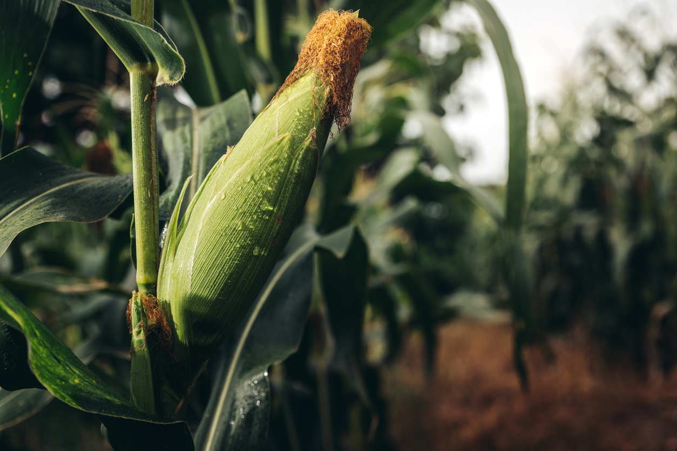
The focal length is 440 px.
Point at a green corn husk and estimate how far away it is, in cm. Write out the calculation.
Location: (252, 206)
Edge pixels: (162, 411), (352, 16)
Size in the image = √((352 − 162)² + (411 − 16)²) = 438 px
Physical size ≈ 25.6 cm
Depth = focal length × physical size ÷ size in the image = 440 × 25.6 ÷ 438 = 25.7 cm
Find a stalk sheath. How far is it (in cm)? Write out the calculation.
Location: (146, 181)
Edge pixels: (141, 74), (149, 293)
Size in the image = √((149 − 141)² + (293 − 74)²) = 219 px
Physical size ≈ 13.0 cm
Depth = focal length × physical size ÷ size in the image = 440 × 13.0 ÷ 219 = 26.1 cm
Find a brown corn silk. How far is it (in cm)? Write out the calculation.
Location: (333, 59)
Edge pixels: (338, 128), (340, 12)
Size in the image = √((340 − 338)² + (128 − 12)²) = 116 px
Physical size ≈ 7.2 cm
Depth = focal length × physical size ÷ size in the image = 440 × 7.2 ÷ 116 = 27.3 cm
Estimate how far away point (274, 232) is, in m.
0.256
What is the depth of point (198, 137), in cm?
37.7
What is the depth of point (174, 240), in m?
0.259
